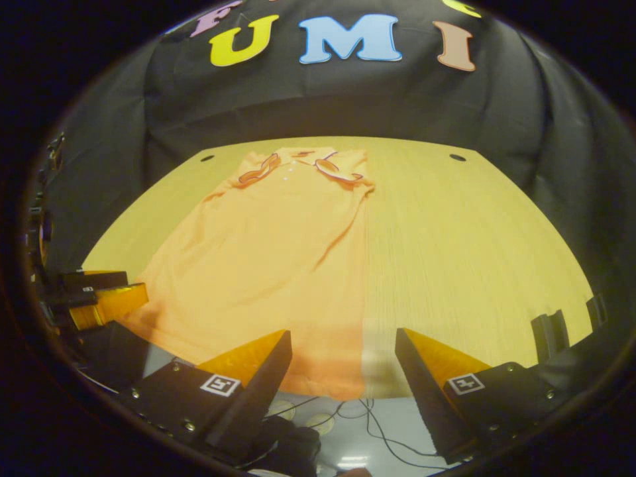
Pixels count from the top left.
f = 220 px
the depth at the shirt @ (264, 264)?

About 26.4cm

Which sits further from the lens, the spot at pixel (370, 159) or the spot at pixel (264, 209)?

The spot at pixel (370, 159)

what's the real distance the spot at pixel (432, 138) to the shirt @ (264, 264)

About 73.7cm

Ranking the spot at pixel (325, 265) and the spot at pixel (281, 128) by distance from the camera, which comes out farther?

The spot at pixel (281, 128)

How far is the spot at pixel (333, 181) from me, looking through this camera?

About 39.9cm

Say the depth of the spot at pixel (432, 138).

About 60.4cm

